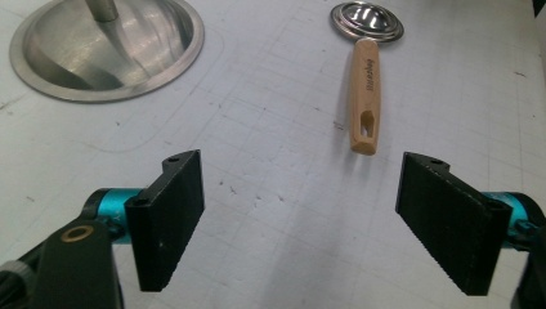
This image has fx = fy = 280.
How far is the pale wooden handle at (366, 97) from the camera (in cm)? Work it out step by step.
Physical size: about 2.1 cm
Endpoints: (349, 97), (380, 97)
Size in the image = 380 - 349 = 31 px
Distance from the camera = focal length * physical size / size in the image = 280 * 2.1 / 31 = 19.0 cm
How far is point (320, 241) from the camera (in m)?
0.164
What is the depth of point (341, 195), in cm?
18.1
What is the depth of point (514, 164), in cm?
20.7
